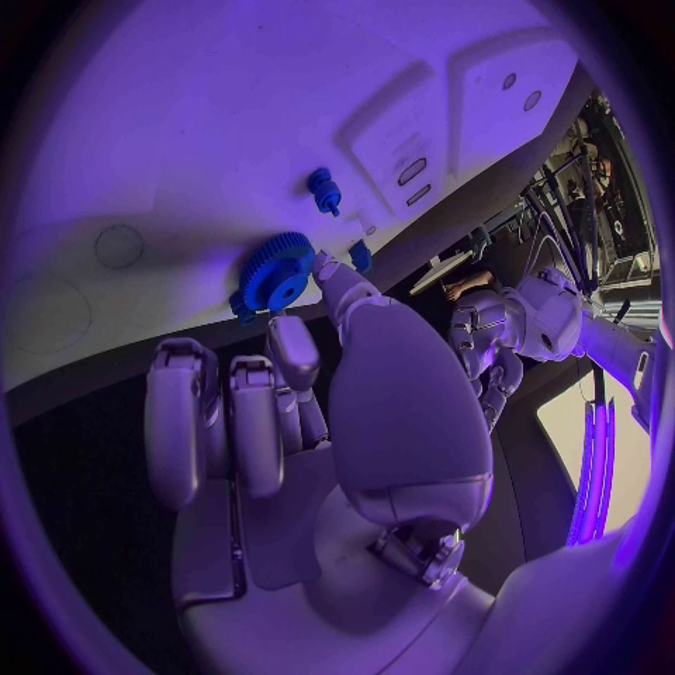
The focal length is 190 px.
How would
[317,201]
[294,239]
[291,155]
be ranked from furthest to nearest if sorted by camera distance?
[294,239] > [317,201] > [291,155]

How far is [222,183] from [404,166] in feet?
0.344

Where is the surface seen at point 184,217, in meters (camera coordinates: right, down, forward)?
(-0.064, -0.042, 0.061)

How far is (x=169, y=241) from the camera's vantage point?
0.065 meters

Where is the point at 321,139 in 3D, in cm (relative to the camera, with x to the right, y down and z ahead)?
(-0.5, -7.2, 6.8)

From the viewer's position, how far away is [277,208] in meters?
0.093

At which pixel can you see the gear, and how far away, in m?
(270, 274), 0.122 m

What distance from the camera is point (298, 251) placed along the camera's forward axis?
4.75 inches

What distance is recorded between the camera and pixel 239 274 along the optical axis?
0.125 meters

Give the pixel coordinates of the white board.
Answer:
(213, 127)

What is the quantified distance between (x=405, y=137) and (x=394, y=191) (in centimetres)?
4.5

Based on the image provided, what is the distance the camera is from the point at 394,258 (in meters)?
0.319

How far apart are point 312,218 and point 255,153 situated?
0.061m

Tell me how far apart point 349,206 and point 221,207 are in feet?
0.288

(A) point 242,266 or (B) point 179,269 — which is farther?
(A) point 242,266

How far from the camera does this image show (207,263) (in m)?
0.095

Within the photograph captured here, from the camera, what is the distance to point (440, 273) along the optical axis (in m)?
1.256

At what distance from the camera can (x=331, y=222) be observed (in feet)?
0.435

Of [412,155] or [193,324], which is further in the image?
[193,324]
